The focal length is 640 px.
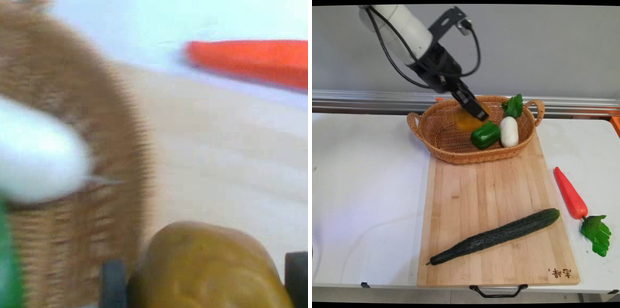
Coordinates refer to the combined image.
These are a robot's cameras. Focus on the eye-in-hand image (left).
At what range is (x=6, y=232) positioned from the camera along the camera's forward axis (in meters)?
0.340

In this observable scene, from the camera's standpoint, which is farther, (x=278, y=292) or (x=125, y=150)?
(x=125, y=150)

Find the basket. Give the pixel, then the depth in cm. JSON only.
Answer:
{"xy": [100, 151], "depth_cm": 39.4}

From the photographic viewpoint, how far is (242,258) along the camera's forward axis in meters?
0.171

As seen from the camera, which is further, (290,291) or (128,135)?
(128,135)

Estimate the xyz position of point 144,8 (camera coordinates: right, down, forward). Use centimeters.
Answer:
(-0.8, -11.0, 49.4)

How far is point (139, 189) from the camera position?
0.351 metres

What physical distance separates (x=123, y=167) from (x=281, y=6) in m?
0.221

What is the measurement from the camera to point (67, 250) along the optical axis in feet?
1.285

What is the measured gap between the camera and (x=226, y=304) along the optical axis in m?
0.157

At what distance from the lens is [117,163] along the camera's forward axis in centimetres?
37.8

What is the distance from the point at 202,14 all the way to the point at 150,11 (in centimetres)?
4.0

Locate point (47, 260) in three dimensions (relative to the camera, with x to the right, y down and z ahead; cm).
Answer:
(-6.5, 6.6, 38.9)

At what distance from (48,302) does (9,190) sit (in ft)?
0.236

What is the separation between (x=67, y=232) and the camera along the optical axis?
397 mm

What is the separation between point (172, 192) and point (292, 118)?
0.353ft

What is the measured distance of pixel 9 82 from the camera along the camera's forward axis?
418 millimetres

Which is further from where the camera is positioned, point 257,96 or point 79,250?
point 257,96
